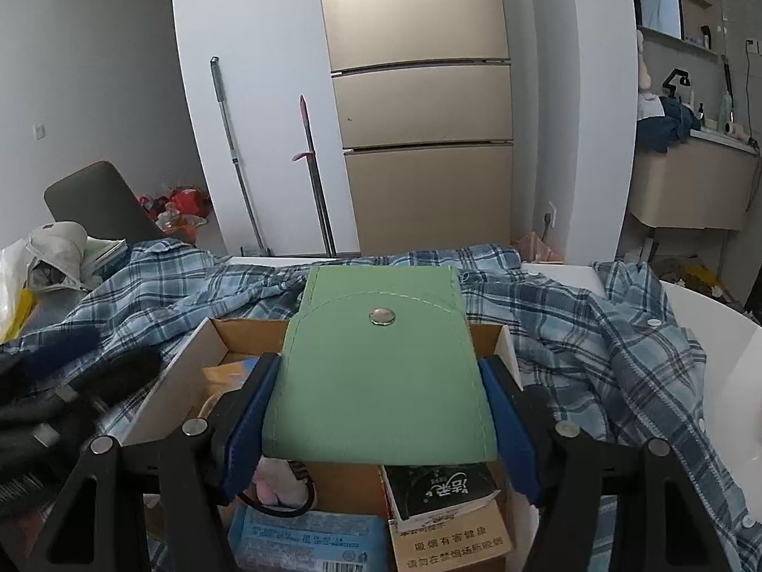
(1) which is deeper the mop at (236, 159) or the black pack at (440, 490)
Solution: mop
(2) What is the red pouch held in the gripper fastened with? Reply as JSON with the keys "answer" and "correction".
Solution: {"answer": "a round metal snap button", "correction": "the pouch is green, not red"}
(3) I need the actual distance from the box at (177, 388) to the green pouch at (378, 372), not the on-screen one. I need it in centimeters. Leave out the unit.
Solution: 19.4
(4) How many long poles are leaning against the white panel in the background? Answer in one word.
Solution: Two
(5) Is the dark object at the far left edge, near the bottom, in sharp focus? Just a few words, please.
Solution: No, it's blurry.
